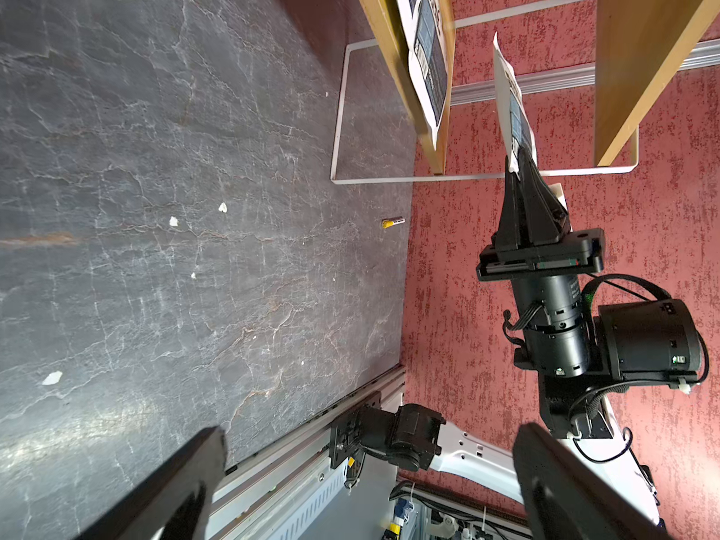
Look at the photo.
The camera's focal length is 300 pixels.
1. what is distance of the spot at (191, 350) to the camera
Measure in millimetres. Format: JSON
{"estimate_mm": 260}
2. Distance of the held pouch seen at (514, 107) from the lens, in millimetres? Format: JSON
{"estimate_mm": 256}
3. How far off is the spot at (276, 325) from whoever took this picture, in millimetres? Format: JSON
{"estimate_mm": 356}
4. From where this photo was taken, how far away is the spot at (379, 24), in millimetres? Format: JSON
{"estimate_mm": 190}
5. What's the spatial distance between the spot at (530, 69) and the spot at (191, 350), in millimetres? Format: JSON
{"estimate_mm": 930}
